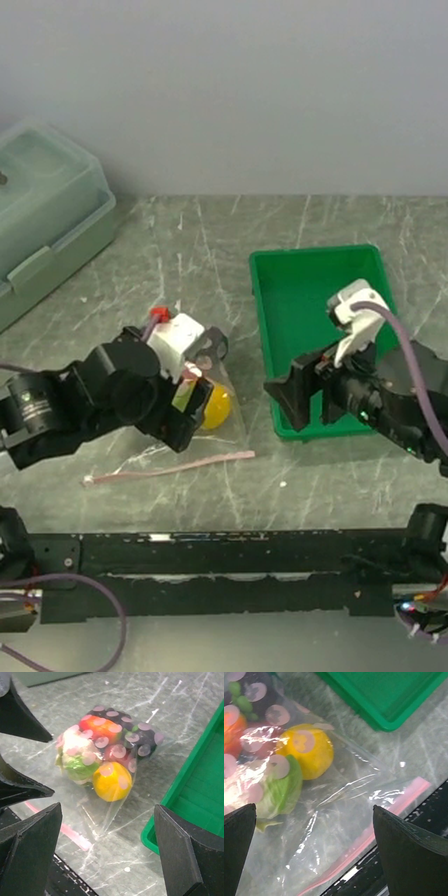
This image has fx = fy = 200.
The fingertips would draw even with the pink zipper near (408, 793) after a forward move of 5 cm.
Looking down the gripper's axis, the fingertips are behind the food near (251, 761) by 8 cm.
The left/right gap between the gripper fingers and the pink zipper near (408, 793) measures 10 cm to the right.
